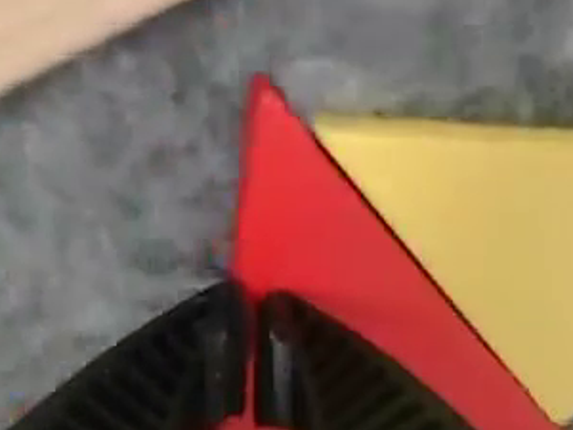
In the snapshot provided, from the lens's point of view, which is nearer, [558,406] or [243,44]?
[243,44]

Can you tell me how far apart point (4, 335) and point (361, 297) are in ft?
0.161

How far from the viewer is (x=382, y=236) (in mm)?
118

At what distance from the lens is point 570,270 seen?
127 millimetres

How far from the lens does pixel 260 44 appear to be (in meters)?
0.107

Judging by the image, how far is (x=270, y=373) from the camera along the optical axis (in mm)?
113

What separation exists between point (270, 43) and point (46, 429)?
0.052 m

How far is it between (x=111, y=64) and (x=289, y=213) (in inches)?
1.17

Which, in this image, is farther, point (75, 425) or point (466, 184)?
point (466, 184)

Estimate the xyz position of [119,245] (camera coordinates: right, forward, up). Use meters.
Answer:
(-0.022, 0.117, -0.004)

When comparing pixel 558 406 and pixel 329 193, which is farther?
pixel 558 406

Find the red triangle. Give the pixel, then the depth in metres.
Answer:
[340,274], 0.119 metres

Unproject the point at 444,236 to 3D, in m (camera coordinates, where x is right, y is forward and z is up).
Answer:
(0.022, 0.121, -0.003)

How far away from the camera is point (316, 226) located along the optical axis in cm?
11.5

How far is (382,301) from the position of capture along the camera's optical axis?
12.2 cm

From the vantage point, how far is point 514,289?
127 millimetres

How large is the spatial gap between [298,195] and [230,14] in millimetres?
25

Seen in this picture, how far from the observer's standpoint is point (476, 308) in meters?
0.127
